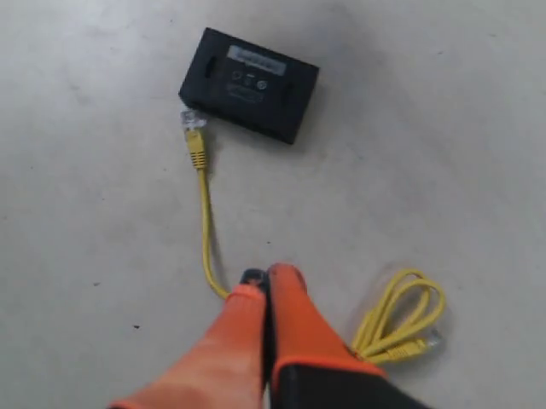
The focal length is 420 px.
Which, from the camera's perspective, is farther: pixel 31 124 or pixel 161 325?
pixel 31 124

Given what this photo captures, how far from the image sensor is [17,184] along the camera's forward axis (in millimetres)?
296

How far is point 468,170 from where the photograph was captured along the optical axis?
0.966ft

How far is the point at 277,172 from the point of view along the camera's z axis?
29.5 cm

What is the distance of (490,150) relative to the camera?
0.296 metres

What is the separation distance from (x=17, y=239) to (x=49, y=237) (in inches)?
0.85

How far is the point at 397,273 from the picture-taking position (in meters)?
0.281

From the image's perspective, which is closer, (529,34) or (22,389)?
(22,389)

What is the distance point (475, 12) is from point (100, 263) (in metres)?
0.323

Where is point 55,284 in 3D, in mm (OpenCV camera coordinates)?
(-145, 66, 286)

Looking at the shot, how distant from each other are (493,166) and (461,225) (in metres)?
0.048

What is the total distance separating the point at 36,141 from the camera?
30.1 cm

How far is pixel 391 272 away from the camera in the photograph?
28.5 centimetres

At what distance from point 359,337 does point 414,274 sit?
0.056m

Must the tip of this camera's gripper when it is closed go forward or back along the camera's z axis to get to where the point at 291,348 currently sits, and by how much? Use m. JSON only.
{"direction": "back", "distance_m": 0.043}

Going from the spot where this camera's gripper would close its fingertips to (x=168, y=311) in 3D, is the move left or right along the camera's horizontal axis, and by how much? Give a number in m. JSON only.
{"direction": "left", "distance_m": 0.068}

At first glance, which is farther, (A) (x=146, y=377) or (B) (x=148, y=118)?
(B) (x=148, y=118)

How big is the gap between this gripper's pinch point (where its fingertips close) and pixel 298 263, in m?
0.168

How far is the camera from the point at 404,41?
311mm

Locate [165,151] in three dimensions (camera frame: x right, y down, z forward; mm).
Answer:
(-76, -25, 298)

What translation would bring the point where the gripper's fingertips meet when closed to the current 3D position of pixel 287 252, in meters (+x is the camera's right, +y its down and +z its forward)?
(0.011, 0.013, 0.167)

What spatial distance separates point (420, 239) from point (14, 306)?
0.908 ft

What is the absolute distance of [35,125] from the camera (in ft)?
0.993

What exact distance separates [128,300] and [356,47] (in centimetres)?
24.0

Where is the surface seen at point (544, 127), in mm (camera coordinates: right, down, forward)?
(192, -42, 298)
